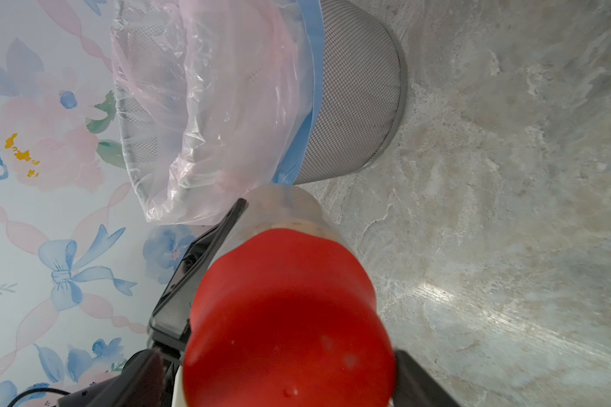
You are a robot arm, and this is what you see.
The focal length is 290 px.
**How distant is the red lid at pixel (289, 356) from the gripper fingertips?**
~2.0 centimetres

